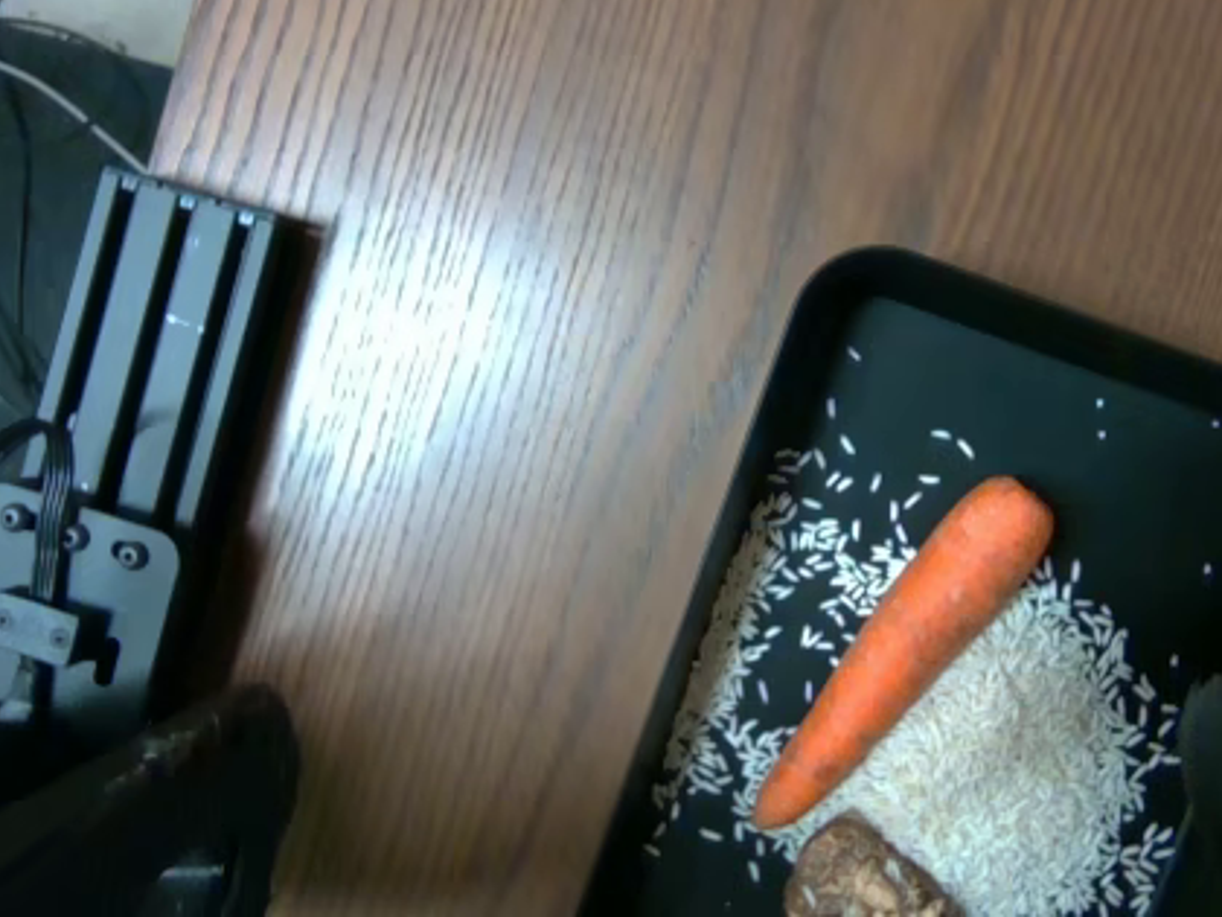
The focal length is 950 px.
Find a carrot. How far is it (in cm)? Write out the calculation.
Location: (955, 586)
Edges: (762, 828), (1031, 492)
Span in the image = √((1031 − 762)² + (828 − 492)²) = 430 px
Physical span ≈ 13.7 cm
Distance = focal length × physical span ÷ span in the image = 950 × 13.7 ÷ 430 = 30.3 cm
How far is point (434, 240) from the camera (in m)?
0.311
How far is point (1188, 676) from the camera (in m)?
0.301
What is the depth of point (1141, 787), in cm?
30.1
